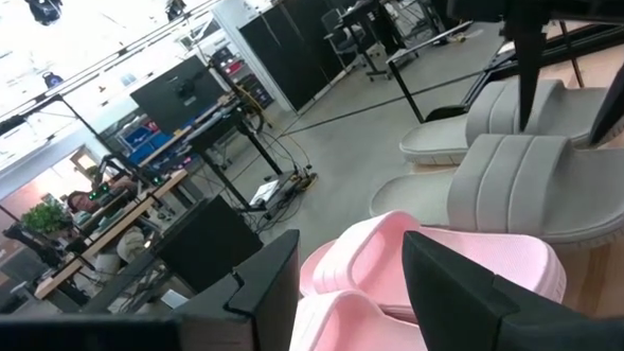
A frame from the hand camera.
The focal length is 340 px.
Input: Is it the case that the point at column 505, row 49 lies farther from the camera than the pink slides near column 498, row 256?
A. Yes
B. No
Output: A
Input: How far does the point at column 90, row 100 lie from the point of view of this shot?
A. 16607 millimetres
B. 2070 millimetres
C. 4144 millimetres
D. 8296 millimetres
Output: C
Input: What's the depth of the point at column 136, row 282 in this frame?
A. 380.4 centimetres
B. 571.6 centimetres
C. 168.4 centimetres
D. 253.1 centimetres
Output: D
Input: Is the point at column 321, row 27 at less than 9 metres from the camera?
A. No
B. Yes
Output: B
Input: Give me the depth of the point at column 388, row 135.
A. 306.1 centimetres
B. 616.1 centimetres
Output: A
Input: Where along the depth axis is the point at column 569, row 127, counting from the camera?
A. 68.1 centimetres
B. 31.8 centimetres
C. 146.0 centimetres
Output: B
